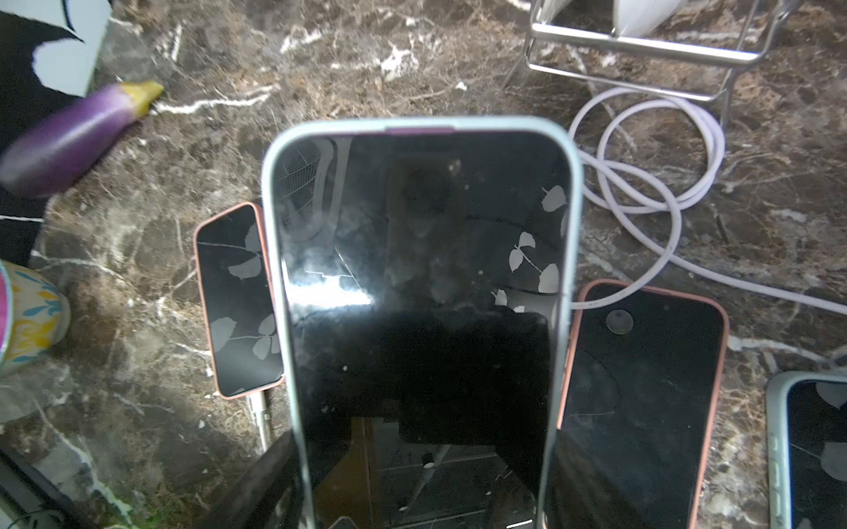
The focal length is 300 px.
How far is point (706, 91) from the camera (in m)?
0.183
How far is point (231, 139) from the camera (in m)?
0.295
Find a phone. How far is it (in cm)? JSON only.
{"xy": [236, 298], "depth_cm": 26.0}
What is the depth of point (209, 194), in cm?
29.6
